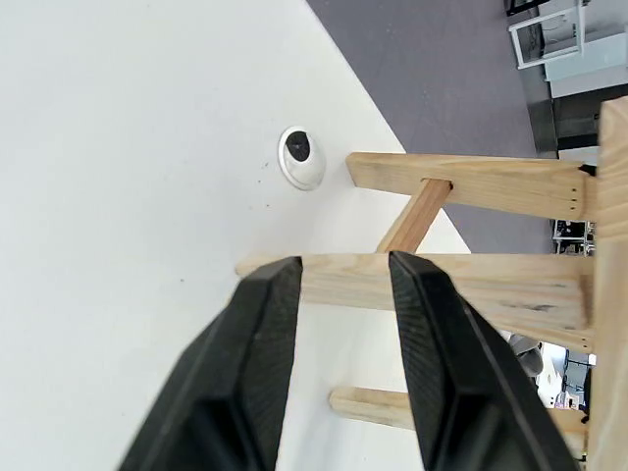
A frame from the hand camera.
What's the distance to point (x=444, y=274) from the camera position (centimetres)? 7.4 cm
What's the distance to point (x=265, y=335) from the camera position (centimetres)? 6.5 cm
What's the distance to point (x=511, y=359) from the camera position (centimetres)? 5.9 cm
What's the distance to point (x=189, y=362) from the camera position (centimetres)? 6.1 cm
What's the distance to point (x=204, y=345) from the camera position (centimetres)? 6.1 cm
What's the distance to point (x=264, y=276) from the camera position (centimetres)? 7.6 cm
